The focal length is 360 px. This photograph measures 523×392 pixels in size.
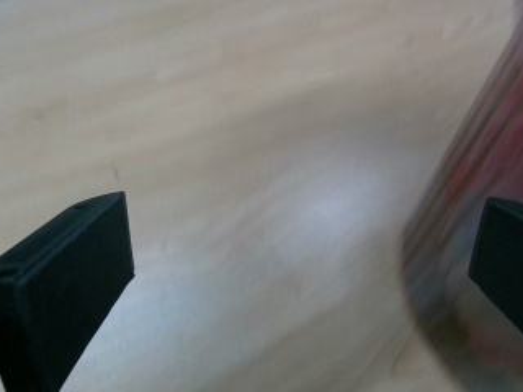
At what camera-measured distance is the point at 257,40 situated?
13.53 inches

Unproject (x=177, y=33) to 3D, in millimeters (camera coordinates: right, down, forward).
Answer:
(-81, -157, 343)

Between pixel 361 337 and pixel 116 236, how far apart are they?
148mm

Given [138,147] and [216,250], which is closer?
[216,250]

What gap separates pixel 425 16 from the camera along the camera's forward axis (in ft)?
1.270

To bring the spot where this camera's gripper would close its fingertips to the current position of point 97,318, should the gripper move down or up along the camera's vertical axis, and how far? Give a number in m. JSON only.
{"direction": "down", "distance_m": 0.018}

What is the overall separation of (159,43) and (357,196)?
234 millimetres

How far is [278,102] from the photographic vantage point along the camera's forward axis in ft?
0.955

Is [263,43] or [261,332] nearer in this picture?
[261,332]

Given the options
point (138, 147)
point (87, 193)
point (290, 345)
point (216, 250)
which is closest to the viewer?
point (290, 345)

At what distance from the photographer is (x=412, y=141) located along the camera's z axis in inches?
10.70

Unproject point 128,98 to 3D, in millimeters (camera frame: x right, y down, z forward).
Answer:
(-106, -78, 285)

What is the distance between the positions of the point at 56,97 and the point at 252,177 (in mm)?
174

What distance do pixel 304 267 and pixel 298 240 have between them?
0.017m

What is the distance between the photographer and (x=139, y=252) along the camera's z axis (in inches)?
8.15

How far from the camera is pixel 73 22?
347 mm

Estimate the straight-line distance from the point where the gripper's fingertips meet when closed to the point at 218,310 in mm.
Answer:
99

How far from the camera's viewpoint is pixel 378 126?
280 millimetres

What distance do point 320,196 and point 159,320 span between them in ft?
0.408

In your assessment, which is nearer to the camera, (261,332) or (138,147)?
(261,332)

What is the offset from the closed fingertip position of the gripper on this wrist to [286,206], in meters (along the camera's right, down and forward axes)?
(0.005, -0.001, 0.117)

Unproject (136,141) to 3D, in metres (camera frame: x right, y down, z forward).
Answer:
(-0.090, -0.040, 0.258)

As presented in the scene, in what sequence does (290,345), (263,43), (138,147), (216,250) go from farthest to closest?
(263,43) → (138,147) → (216,250) → (290,345)

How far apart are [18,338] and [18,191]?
0.209 m

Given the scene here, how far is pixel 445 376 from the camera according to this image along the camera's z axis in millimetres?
174

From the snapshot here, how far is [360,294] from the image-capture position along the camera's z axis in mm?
198

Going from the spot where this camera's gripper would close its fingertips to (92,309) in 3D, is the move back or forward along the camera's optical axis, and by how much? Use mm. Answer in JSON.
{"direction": "back", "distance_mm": 41}
